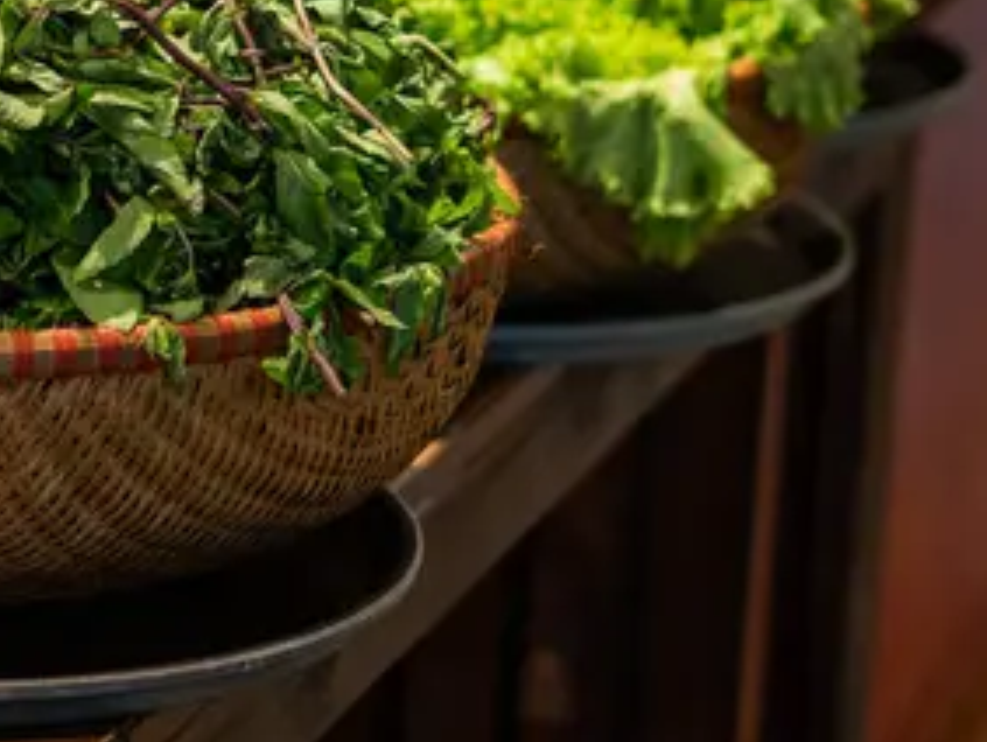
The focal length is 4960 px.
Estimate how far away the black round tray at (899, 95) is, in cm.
295.3
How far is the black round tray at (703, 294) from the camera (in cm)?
218.3
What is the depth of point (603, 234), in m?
2.103
